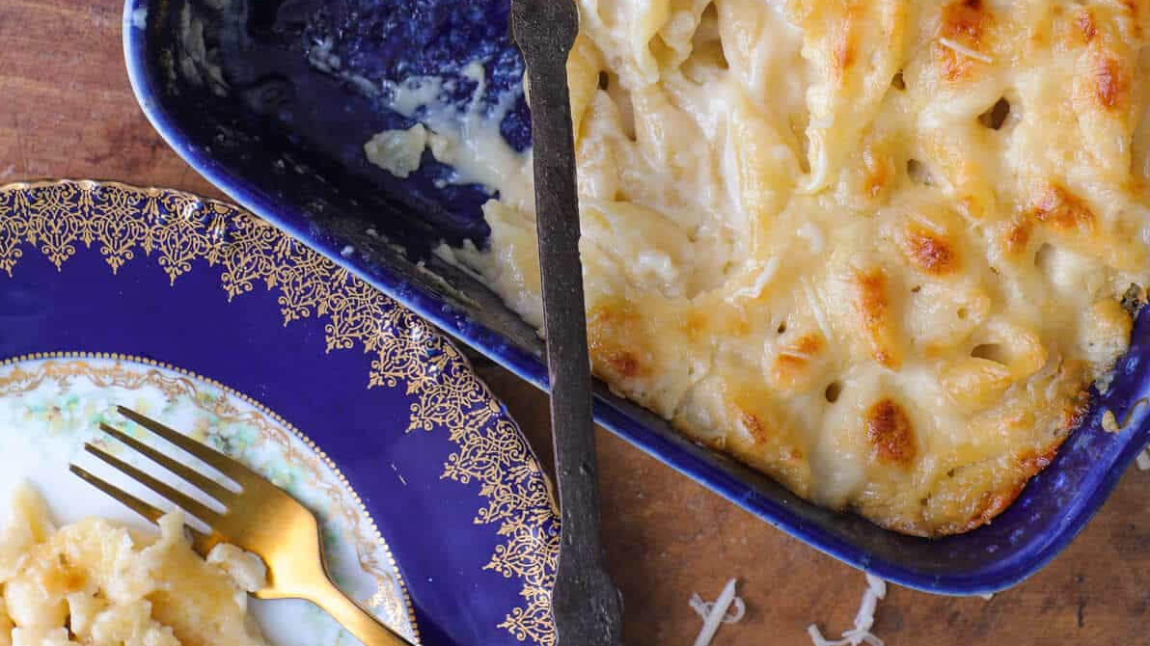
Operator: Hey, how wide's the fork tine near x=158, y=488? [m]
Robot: 0.003 m
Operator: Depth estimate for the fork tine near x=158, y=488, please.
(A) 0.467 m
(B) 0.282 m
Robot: A
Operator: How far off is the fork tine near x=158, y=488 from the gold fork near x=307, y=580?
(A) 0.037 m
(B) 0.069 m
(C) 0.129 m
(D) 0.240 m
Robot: A
